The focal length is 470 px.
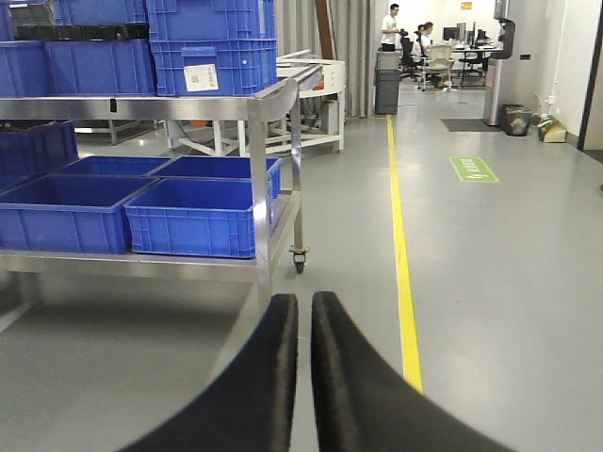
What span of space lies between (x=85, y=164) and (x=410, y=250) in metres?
1.595

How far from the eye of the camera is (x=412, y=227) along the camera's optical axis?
2.691 metres

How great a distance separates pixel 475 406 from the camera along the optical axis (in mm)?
1378

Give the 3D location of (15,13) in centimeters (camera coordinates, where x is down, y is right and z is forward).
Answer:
(-61.9, -89.7, 148.0)

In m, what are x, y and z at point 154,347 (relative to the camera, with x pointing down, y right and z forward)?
(0.498, -0.522, 1.684)

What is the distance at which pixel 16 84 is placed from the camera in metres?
1.364

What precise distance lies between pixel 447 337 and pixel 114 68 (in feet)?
4.697

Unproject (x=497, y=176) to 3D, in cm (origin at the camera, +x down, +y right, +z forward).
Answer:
(-25.8, 153.1, 365.3)

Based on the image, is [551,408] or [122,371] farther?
[122,371]

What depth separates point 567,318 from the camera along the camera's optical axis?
5.925 feet

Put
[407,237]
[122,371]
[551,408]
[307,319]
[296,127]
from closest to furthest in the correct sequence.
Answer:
[551,408]
[122,371]
[307,319]
[296,127]
[407,237]

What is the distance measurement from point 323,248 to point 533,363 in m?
1.129

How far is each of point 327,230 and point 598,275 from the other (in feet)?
4.338

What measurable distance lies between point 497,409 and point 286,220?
91.3 centimetres

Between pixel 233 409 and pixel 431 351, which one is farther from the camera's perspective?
pixel 431 351

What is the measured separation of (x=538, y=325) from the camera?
1.767 meters

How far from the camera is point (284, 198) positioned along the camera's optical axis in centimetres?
198.4

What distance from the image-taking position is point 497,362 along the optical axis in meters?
1.564

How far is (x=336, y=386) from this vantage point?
0.075m

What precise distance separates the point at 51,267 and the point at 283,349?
1.617 m

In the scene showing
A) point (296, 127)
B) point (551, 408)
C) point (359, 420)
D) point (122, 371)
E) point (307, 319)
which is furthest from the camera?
point (296, 127)

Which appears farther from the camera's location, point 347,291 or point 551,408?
point 347,291

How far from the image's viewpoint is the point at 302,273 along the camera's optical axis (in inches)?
85.33
